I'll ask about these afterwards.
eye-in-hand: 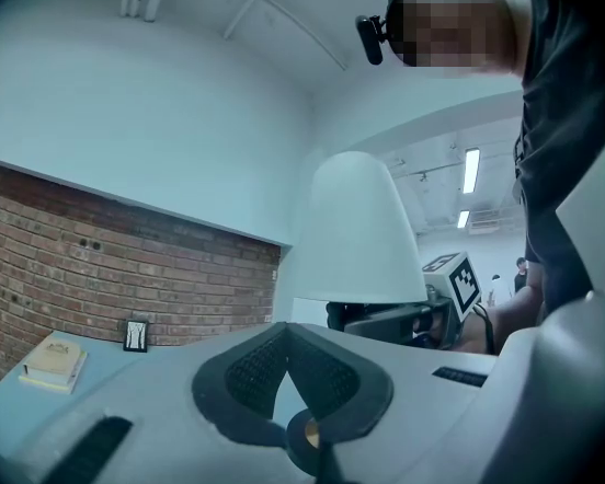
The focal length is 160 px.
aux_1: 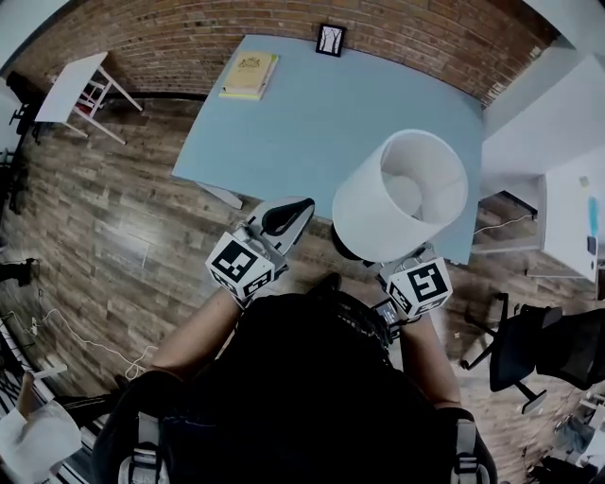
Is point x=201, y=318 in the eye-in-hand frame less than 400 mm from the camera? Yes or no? no
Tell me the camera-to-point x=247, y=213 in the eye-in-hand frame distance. 890 mm
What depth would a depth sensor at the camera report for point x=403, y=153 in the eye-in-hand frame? 2216 mm
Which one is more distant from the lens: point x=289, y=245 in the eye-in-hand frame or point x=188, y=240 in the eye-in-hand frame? point x=289, y=245 in the eye-in-hand frame
